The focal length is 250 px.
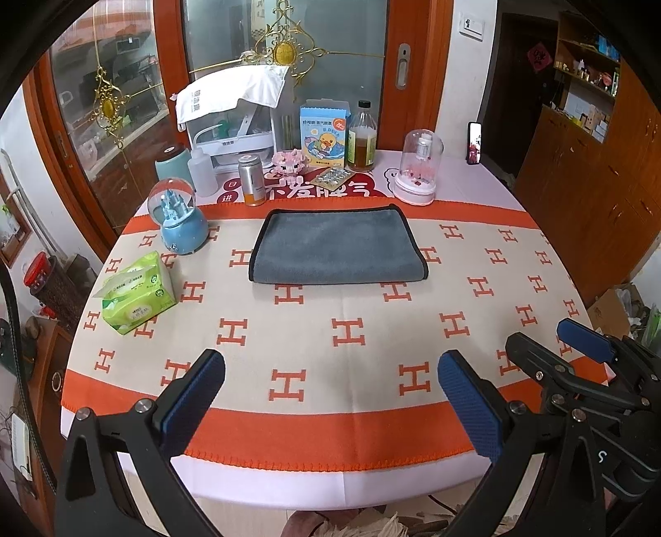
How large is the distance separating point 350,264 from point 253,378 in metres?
0.233

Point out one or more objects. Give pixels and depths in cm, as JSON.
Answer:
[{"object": "grey towel", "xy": [336, 247], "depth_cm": 44.8}]

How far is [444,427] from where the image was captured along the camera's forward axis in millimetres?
271

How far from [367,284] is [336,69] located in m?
0.654

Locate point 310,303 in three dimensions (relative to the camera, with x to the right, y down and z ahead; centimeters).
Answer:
(-2.9, 3.7, 39.0)

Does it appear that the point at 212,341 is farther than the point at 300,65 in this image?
No

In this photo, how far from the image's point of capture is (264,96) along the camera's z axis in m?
0.465

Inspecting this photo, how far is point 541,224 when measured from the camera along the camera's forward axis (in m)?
1.564

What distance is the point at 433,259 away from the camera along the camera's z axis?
1.476ft

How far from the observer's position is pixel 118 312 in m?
0.303

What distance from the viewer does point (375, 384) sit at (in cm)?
31.4

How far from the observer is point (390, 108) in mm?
653

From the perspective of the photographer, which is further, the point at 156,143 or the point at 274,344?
the point at 156,143

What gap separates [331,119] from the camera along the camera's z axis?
0.546 m

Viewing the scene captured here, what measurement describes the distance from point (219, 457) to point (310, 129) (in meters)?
0.707

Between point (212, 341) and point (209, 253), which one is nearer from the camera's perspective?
point (212, 341)

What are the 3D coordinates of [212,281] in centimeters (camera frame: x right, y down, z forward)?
(-20.3, 0.4, 41.2)

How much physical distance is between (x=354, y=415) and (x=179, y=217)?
1.448 ft
